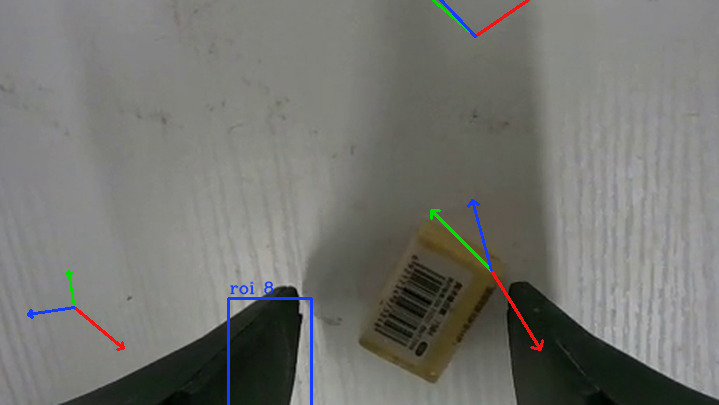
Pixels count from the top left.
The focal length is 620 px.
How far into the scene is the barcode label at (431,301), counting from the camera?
Approximately 14.1 cm.
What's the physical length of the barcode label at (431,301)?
Approximately 2.2 cm.
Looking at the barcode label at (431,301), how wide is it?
Approximately 1.4 cm.
